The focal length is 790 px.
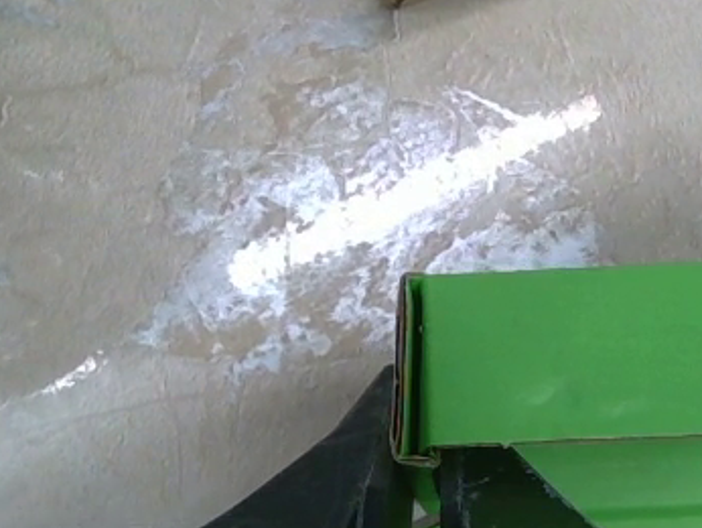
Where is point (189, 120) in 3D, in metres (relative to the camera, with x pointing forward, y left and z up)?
(0.178, 0.034, 0.031)

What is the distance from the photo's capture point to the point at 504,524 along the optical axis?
7.7 cm

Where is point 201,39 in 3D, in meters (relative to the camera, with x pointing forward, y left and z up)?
(0.180, 0.032, 0.049)

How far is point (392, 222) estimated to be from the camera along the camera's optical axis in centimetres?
17.9

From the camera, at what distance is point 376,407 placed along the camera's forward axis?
0.121 m

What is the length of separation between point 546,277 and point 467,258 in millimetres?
78

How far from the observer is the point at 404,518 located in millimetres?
84

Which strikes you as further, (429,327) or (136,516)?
(136,516)

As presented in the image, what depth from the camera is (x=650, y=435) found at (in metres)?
0.091

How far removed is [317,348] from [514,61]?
8.1 centimetres

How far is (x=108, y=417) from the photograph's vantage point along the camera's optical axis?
0.171m

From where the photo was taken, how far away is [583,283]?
10.0 centimetres

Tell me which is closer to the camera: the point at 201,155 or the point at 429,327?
the point at 429,327

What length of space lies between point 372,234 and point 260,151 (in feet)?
0.100

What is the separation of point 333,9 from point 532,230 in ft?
0.224

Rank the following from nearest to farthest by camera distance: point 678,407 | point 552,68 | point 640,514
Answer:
1. point 678,407
2. point 640,514
3. point 552,68

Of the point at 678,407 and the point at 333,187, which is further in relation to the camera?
the point at 333,187

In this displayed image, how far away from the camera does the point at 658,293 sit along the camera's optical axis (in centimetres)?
9.7

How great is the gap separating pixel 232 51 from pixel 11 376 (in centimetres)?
8.2

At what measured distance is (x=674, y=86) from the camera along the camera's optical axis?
18.8 centimetres

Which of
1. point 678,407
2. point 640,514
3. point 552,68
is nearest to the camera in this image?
point 678,407

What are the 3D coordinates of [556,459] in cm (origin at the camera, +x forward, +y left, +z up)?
(17.0, -4.5, -4.3)

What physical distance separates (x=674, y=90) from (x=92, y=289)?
0.468 feet
